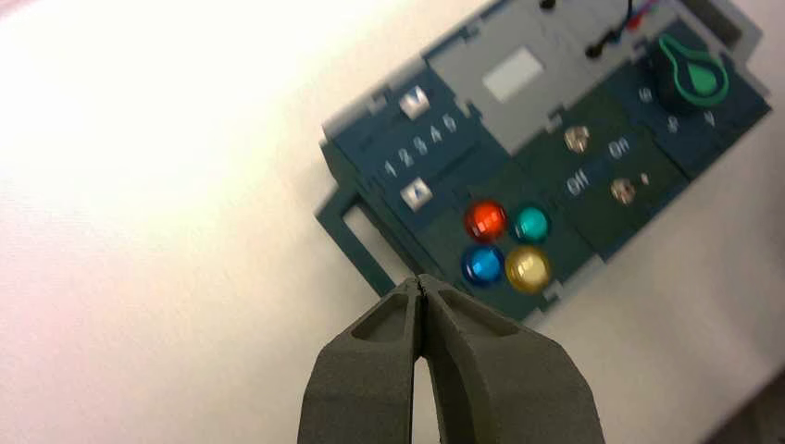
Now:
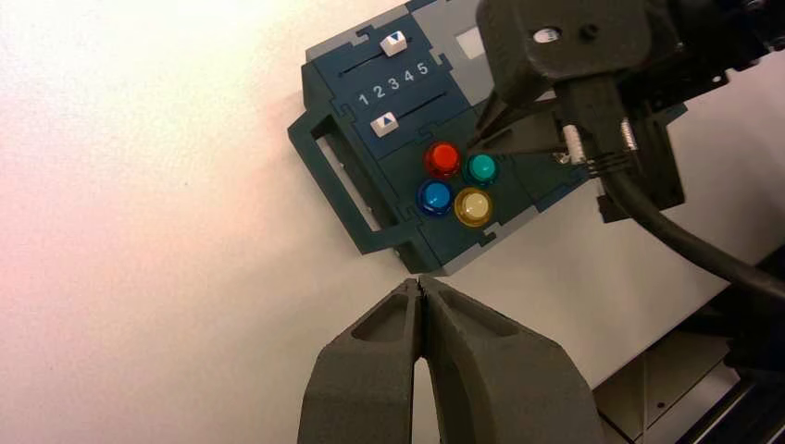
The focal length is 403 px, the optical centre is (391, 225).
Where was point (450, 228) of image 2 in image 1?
[504, 296]
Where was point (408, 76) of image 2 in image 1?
[434, 132]
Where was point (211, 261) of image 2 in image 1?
[260, 350]
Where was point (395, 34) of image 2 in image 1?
[413, 90]
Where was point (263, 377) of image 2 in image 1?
out of view
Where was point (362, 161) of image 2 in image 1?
[397, 237]
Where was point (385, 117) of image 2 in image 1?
[415, 184]
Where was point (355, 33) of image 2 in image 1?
[372, 99]
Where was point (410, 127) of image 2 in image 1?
[444, 190]
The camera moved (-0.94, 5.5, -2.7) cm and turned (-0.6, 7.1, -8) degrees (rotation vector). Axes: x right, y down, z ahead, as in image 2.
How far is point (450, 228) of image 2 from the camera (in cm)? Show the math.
Match in image 1: (504, 296)
Lens distortion: small
Without the rotation = (504, 296) rotated by (0.6, -7.1, 8) degrees = (441, 301)
Parallax in y = 301 − 228 = 73 px
Pixels from centre = 301 − 225 = 76 px
Depth = (focal length × move down − pixels from centre × move ahead) ÷ parallax = (403 × 5.5 − 76 × (-2.7)) ÷ 73 = (2216.5 − (-205.2)) ÷ 73 = 2421.7 ÷ 73 = 33.2 cm
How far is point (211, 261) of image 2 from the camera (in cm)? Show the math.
Match in image 1: (260, 350)
Lens distortion: small
Without the rotation = (260, 350) rotated by (0.6, -7.1, 8) degrees = (186, 328)
Parallax in y = 328 − 261 = 67 px
Pixels from centre = 328 − 225 = 103 px
Depth = (focal length × move down − pixels from centre × move ahead) ÷ parallax = (403 × 5.5 − 103 × (-2.7)) ÷ 67 = (2216.5 − (-278.1)) ÷ 67 = 2494.6 ÷ 67 = 37.2 cm
